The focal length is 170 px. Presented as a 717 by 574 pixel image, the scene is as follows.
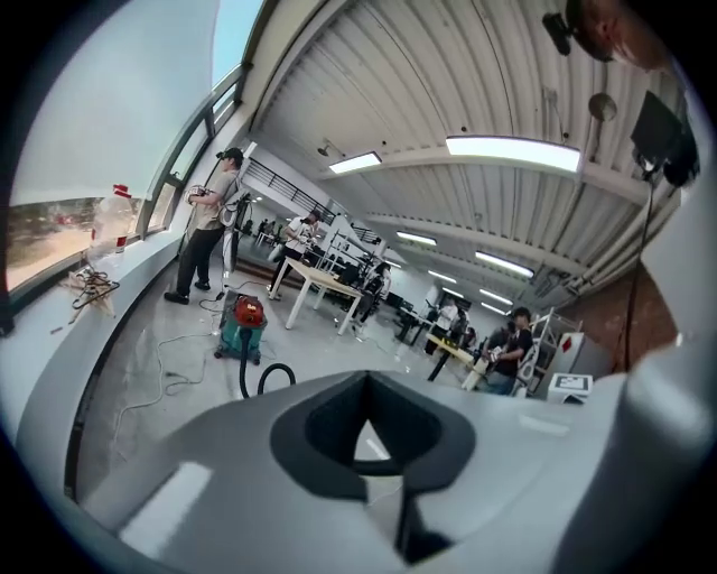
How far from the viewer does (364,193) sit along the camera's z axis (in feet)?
12.201

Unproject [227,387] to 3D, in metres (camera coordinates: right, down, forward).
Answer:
(-0.838, 0.629, 0.797)

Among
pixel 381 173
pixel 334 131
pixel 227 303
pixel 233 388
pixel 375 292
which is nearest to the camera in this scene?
pixel 233 388

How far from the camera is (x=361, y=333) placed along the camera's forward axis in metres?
3.134

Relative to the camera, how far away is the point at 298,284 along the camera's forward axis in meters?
4.047

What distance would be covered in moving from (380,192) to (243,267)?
3.266m

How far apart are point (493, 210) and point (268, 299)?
379.3 centimetres

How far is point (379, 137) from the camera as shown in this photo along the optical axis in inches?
73.62

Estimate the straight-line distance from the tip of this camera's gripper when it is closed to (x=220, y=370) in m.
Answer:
1.328

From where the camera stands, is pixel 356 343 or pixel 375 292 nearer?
pixel 356 343

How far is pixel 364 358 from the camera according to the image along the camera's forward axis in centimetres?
220.1

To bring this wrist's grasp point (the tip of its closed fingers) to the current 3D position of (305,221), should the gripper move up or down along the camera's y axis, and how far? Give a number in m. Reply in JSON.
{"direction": "up", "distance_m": 1.095}

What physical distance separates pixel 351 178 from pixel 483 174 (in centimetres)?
262.0

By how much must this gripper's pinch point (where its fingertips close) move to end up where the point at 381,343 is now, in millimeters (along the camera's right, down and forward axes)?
(358, 1039, 3022)

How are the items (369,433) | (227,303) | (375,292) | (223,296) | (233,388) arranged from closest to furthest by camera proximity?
(233,388) → (369,433) → (227,303) → (223,296) → (375,292)

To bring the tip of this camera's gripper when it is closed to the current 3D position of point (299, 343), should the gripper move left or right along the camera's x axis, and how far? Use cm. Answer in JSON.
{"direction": "left", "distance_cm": 70.7}

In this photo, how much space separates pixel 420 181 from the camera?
2.436 meters

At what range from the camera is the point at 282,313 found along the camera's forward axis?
2271 mm

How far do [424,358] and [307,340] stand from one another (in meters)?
2.670

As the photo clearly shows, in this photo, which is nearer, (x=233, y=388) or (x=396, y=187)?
(x=233, y=388)

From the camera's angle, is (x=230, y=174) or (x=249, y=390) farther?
(x=230, y=174)

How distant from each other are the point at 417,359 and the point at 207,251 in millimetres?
3748

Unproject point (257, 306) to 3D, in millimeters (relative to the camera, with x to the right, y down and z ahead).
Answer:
(-799, 151, 1159)

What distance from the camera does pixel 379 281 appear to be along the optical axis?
3438 mm

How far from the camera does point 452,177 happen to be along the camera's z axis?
2007 mm

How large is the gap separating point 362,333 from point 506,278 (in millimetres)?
4142

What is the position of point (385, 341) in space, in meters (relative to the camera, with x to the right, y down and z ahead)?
(0.487, 1.131, 3.378)
